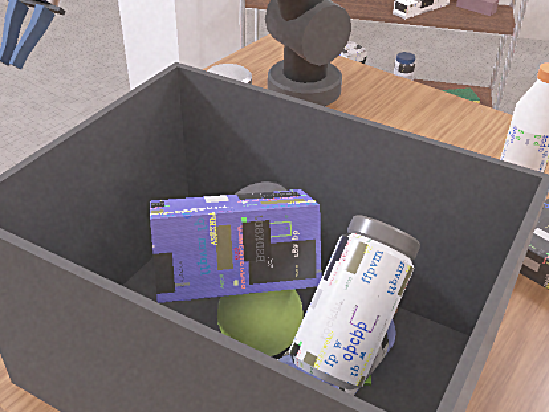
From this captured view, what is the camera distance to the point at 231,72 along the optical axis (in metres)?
0.909

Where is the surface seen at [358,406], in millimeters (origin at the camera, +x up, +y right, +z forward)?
(-117, 49, 380)

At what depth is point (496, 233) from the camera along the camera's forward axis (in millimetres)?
616

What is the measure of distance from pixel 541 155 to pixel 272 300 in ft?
1.540

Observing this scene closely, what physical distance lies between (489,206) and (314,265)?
0.187 meters

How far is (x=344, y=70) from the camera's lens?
3.880 feet

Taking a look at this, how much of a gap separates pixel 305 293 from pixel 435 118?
453 mm

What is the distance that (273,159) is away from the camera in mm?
710

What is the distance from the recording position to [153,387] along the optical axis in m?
0.495

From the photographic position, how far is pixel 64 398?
0.600 metres

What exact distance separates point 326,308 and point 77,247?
0.295 metres

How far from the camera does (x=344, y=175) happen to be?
0.672 m

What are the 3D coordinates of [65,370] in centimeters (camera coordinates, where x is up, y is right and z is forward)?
(-14.1, -18.0, 56.3)

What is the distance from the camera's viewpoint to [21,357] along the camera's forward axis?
23.51 inches

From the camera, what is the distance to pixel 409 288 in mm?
711

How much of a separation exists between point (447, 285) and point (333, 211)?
14.2 cm

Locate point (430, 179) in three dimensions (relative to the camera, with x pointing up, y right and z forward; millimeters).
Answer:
(25, 147, 621)
